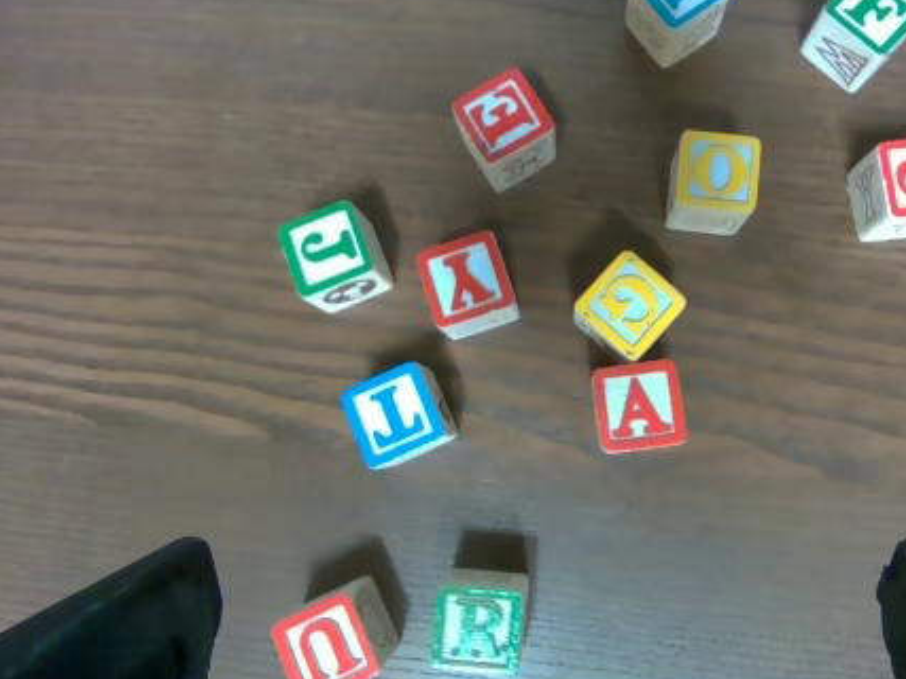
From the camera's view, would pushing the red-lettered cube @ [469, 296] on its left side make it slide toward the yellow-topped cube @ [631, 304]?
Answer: yes
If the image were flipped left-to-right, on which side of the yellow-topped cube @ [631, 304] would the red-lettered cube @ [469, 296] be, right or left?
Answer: right
